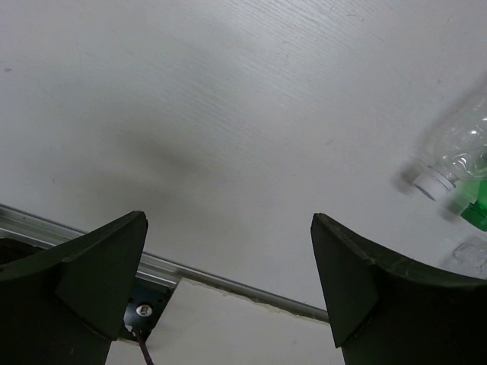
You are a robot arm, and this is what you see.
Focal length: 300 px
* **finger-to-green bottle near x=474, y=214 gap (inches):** 12.6
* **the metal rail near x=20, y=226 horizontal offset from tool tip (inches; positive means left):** 8.9
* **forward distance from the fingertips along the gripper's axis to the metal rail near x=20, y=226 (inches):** 3.2
